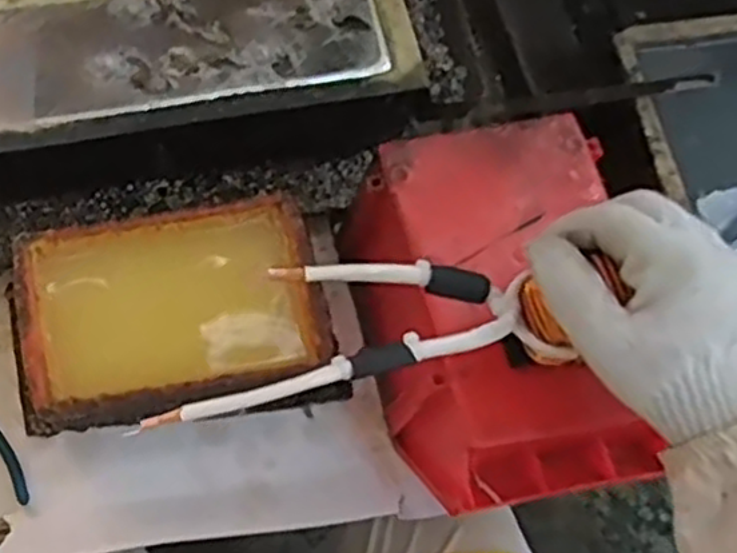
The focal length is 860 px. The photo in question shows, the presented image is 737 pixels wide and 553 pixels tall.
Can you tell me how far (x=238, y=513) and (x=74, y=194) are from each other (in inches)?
10.96

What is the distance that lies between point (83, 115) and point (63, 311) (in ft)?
0.466

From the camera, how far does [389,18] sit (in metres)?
0.667

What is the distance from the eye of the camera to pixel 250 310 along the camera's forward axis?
1.876 ft

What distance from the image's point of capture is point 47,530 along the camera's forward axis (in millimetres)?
533

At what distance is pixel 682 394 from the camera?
445 millimetres

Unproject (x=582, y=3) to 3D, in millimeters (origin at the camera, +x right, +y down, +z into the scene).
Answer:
(173, -236, 848)

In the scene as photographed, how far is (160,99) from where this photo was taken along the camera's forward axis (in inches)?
23.59

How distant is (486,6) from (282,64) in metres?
0.227

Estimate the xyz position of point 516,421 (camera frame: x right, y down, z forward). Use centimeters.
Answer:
(7.7, 8.4, 52.1)

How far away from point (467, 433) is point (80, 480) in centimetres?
25.7

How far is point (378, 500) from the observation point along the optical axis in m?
0.592

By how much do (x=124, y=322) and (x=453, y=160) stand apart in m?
0.236

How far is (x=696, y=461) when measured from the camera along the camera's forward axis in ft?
1.459

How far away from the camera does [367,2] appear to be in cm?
66.6

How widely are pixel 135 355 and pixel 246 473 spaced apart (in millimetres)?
117

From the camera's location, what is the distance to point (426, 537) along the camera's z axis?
65.4 cm

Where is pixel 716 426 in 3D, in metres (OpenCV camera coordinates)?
(0.152, 0.071, 0.446)
